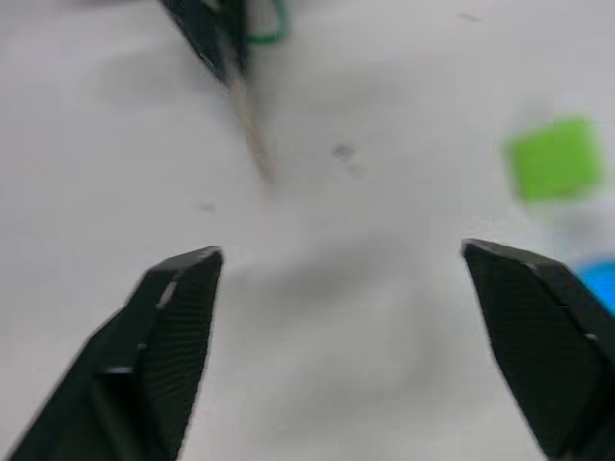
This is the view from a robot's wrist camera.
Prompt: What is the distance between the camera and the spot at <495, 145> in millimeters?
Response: 175

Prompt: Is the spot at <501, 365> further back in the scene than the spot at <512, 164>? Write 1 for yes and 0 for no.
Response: 0

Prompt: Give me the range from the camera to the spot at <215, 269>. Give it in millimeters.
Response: 96

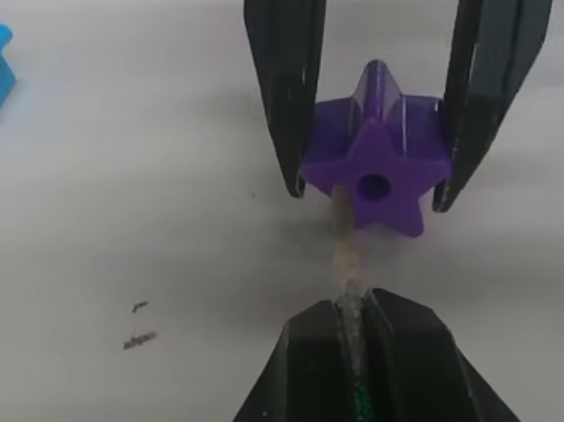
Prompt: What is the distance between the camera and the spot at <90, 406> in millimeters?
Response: 122

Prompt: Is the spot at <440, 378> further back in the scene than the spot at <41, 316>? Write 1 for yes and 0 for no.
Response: 0

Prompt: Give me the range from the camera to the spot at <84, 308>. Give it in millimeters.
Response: 141

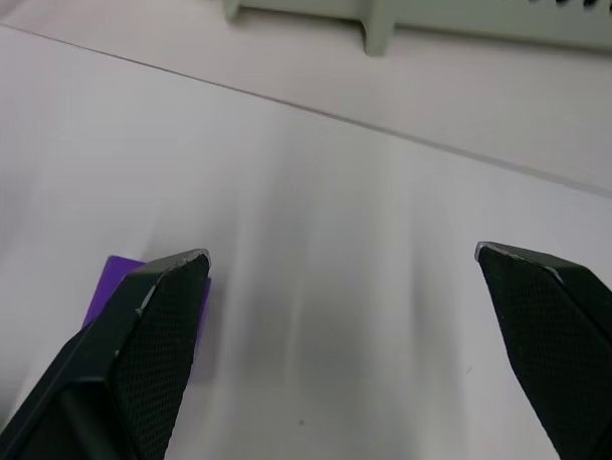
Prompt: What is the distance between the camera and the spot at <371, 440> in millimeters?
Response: 123

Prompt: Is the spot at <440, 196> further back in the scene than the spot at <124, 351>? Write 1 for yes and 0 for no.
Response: 1

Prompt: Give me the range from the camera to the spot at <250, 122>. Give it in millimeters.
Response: 173

